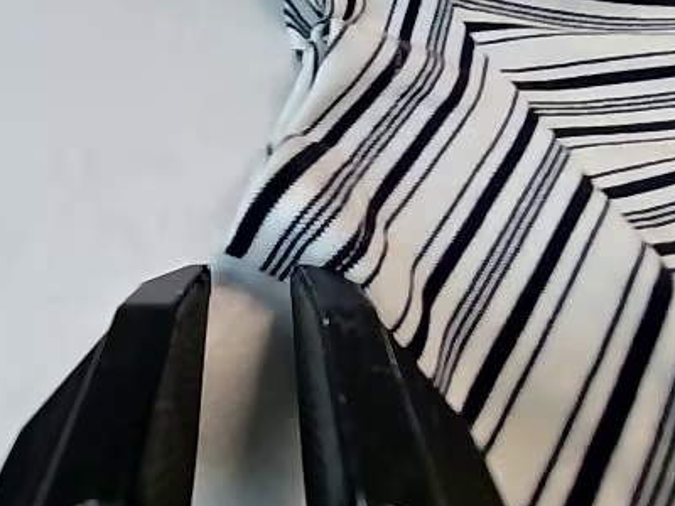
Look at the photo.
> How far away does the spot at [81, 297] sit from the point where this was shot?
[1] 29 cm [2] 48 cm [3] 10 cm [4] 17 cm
3
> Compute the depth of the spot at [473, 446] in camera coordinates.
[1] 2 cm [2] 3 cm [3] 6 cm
3
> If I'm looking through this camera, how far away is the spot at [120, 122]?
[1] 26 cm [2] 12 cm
2
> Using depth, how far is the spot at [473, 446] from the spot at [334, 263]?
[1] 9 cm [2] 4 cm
2
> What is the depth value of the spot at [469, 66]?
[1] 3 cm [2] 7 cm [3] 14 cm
3
